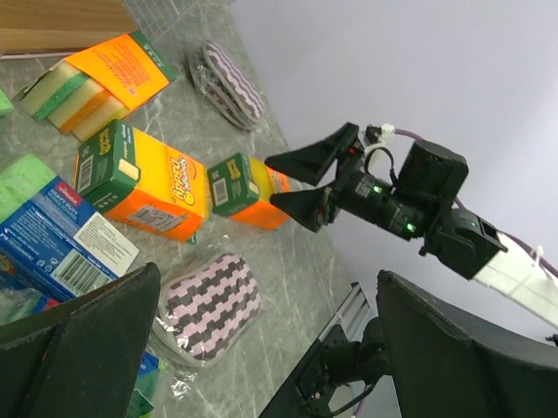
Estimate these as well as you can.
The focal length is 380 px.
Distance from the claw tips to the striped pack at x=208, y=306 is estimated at 0.259 m.
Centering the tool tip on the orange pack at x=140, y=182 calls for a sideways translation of 0.130 m left.
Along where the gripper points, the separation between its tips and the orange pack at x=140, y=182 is 0.184 m.
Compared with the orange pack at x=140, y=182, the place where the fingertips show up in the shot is lower.
